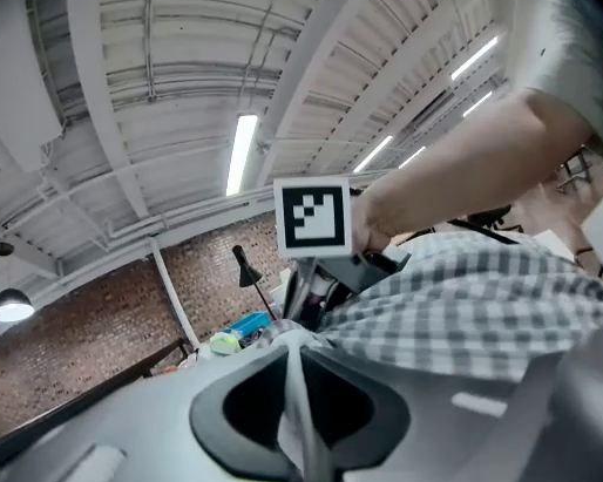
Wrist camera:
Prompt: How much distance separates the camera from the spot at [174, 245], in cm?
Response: 247.4

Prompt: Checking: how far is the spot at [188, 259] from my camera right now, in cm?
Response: 249.6

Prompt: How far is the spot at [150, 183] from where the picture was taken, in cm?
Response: 191.6

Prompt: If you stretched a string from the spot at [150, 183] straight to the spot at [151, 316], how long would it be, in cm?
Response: 189.0

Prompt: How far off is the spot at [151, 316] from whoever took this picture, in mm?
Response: 1927

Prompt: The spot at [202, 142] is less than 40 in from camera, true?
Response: no

